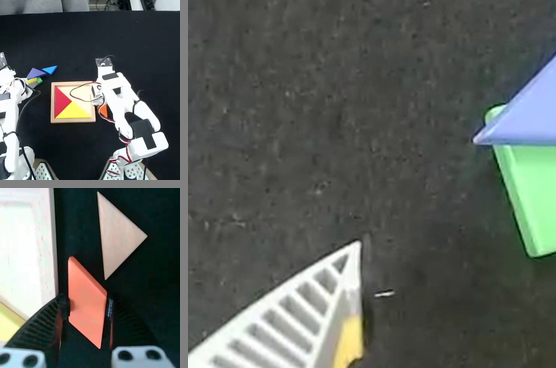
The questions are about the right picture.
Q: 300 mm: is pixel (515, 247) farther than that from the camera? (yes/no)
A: No.
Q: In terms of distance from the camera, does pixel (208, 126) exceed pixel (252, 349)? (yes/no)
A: Yes.
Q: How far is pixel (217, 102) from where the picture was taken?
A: It's about 163 mm away.
